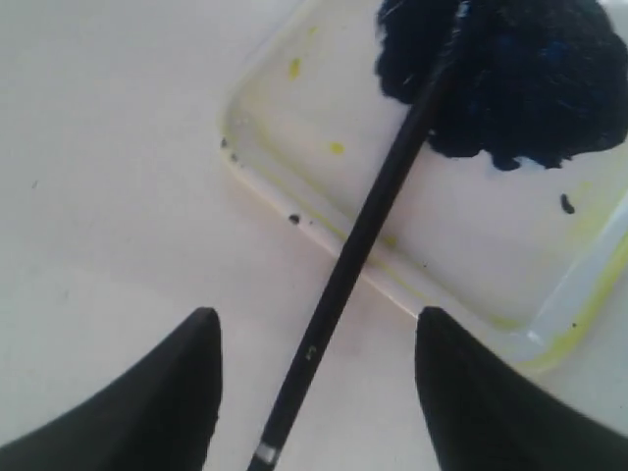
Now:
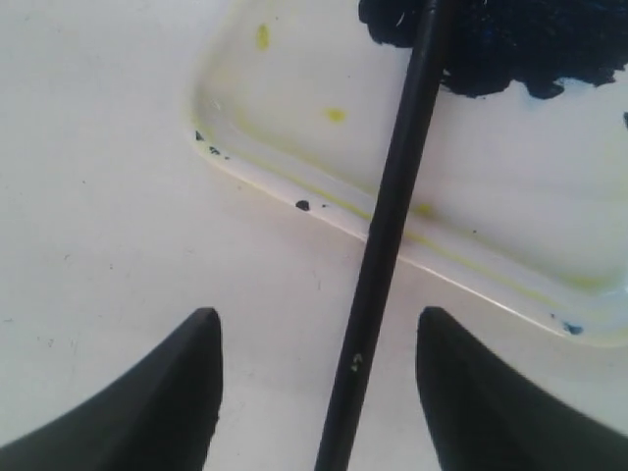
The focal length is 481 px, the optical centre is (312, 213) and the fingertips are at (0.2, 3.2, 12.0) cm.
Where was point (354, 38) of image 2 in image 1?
[366, 88]
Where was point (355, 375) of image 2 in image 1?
[308, 362]
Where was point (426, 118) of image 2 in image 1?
[407, 167]
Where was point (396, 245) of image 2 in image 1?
[361, 262]
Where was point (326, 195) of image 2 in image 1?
[315, 214]
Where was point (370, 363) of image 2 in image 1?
[321, 355]
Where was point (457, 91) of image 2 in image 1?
[437, 149]
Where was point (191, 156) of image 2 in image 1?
[213, 157]
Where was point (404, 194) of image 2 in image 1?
[377, 223]
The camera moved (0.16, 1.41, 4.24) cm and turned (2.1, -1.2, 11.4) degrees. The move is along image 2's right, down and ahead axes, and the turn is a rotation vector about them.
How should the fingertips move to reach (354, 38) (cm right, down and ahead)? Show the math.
Match in image 1: (366, 88)
Lens distortion: small
With the camera's turn undone = (366, 88) rotated by (-2.1, 1.2, -11.4) degrees = (352, 97)
Parallax in y = 97 − 38 = 59 px
Pixels from centre = 97 − 213 = -116 px
Depth = (focal length × move down − pixels from centre × move ahead) ÷ parallax = (481 × 1.41 − (-116) × 4.24) ÷ 59 = (678.21 − (-491.84)) ÷ 59 = 1170.05 ÷ 59 = 19.8 cm
Right of the camera = (x − centre x) × depth ÷ focal length = (354 − 312) × 19.8 ÷ 481 = 1.7 cm
Down from the camera = (y − centre y) × depth ÷ focal length = (38 − 213) × 19.8 ÷ 481 = -7.2 cm
From the fingertips = (right, down, depth) − fingertips = (1.7, -7.2, 19.8) − (0.2, 3.2, 12.0) = (1.5, -10.4, 7.8) cm
Between the fingers? no
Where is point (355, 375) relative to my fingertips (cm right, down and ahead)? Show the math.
Match in image 1: (308, 362)
Lens distortion: small
With the camera's turn undone = (308, 362) rotated by (-2.1, 1.2, -11.4) degrees = (350, 378)
Parallax in x = 350 − 355 = -5 px, too small to triangulate
Depth by eye ≈ 15.3 cm
Right of the camera = (x − centre x) × depth ÷ focal length = (355 − 312) × 15.3 ÷ 481 = 1.4 cm
Down from the camera = (y − centre y) × depth ÷ focal length = (375 − 213) × 15.3 ÷ 481 = 5.2 cm
From the fingertips = (right, down, depth) − fingertips = (1.4, 5.2, 15.3) − (0.2, 3.2, 12.0) = (1.2, 2.0, 3.3) cm
Between the fingers? no
